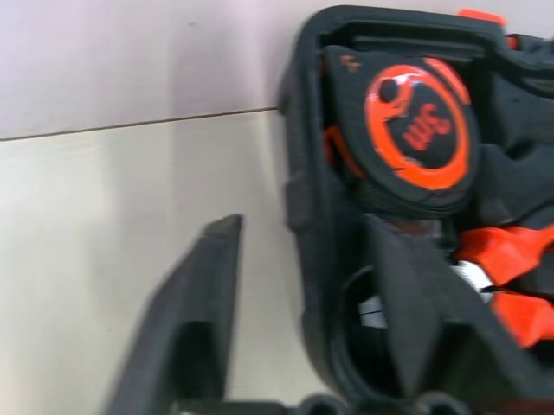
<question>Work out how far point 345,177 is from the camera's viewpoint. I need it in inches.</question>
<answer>4.2 inches</answer>
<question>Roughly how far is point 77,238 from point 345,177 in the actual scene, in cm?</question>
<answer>8.8 centimetres</answer>
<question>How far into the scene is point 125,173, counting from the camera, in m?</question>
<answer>0.116 metres</answer>
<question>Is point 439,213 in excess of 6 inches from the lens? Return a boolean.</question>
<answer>False</answer>
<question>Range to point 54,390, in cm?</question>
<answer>9.8 centimetres</answer>
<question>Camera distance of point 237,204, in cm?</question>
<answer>12.3 centimetres</answer>
